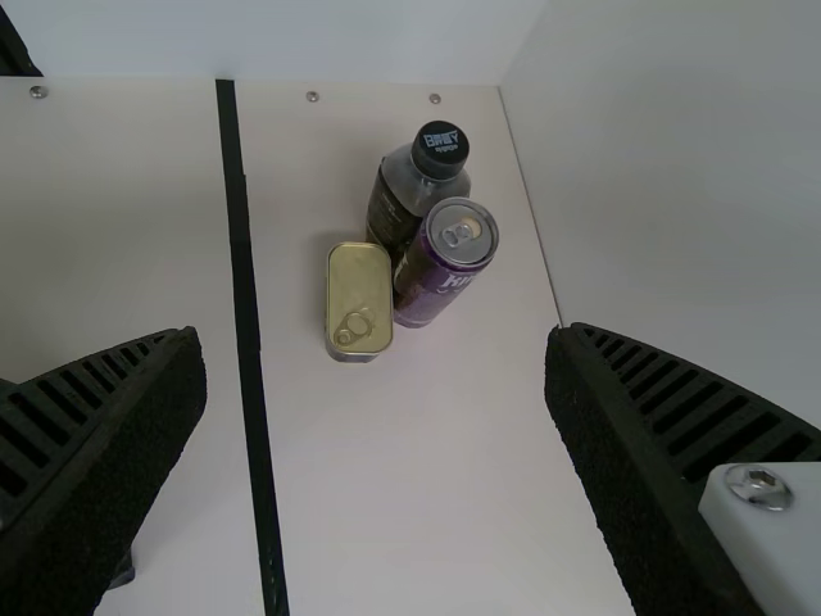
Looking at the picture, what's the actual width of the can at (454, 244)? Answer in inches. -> 2.0 inches
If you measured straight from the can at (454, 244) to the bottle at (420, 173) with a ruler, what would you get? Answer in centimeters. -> 6.3 centimeters
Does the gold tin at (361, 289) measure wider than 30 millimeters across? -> yes
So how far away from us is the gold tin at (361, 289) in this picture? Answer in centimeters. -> 43.5 centimeters
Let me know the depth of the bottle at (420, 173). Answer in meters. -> 0.373 meters
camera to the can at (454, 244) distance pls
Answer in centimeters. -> 35.3 centimeters
